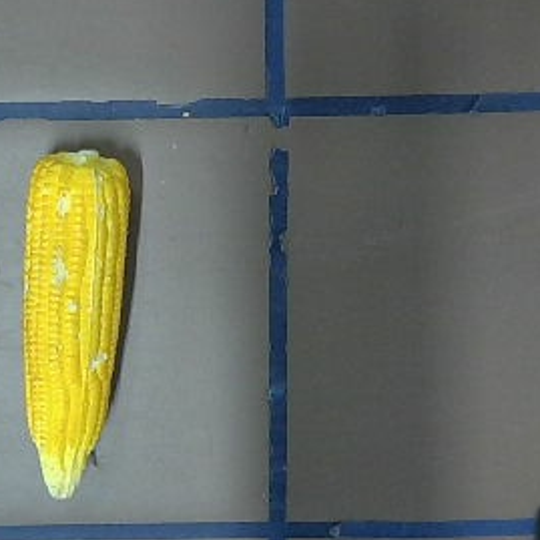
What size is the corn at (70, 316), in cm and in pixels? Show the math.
Real span ≈ 18.8 cm
Edge pixels: (58, 498), (81, 152)
Span in pixels = √((81 − 58)² + (498 − 152)²) = 347 px
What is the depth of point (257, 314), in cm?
50.6
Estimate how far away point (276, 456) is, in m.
0.519
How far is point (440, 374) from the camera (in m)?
0.510
